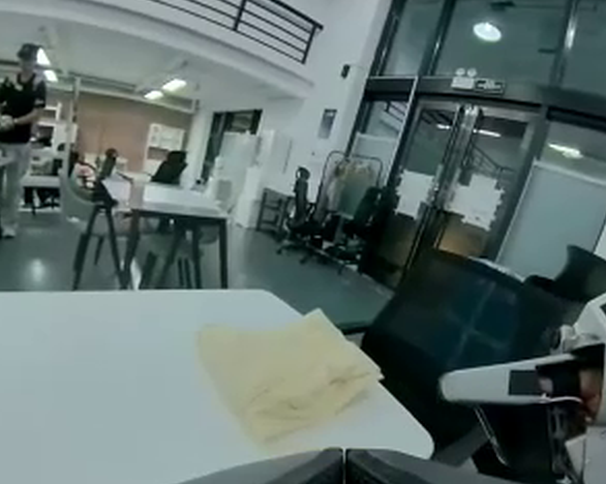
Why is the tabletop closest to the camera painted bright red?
It's actually white, not red.

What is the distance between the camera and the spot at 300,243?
4.75 m

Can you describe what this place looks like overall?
It looks like a bright, high-ceilinged workspace with tables, dark office chairs and large glass doors with dark frames. A pale yellow cloth rests on a table up front, and a person stands in the background on the left. A black railing runs along an upper level.

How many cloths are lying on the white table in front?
Just one.

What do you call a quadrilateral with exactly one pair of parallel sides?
It is called a trapezoid, or a trapezium in British English.

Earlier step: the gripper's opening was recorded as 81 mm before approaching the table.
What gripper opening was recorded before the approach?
The recorded gripper opening was 81 mm.

